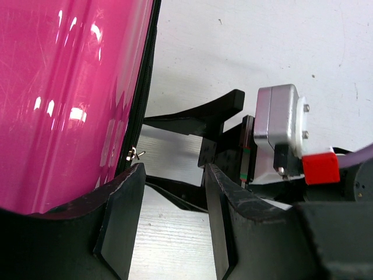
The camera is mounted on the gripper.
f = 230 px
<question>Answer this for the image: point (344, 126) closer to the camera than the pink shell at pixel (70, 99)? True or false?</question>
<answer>false</answer>
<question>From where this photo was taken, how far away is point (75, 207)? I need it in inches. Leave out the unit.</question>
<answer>3.0</answer>
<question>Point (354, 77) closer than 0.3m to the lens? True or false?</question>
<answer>false</answer>
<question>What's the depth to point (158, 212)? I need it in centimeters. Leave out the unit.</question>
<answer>32.9</answer>
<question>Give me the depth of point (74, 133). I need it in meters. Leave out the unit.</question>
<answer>0.106</answer>
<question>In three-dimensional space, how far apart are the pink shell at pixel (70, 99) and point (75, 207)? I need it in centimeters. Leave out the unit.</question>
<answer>5.2</answer>
